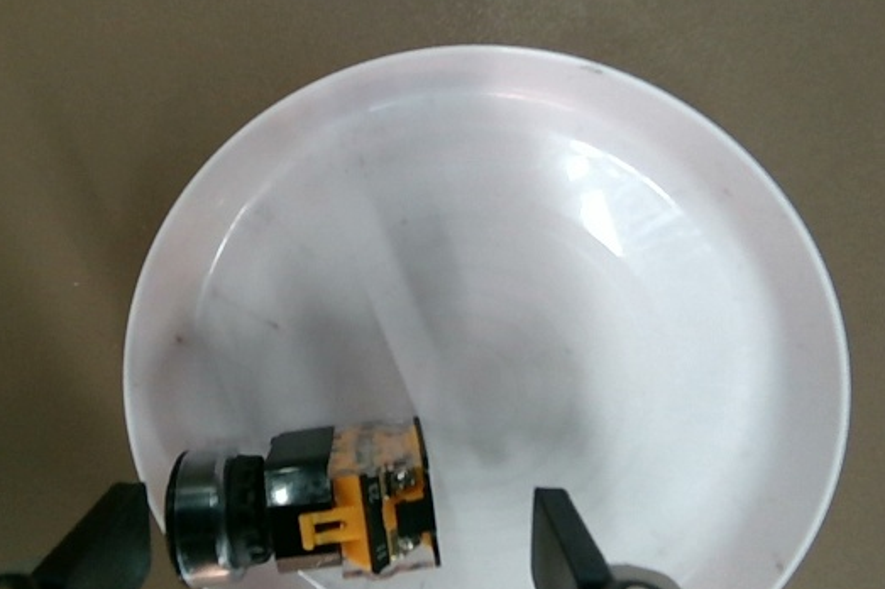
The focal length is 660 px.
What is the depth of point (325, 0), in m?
0.171
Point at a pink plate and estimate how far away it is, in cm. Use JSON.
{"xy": [606, 297], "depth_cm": 17.6}
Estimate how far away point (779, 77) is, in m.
0.163
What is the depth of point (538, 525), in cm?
14.0
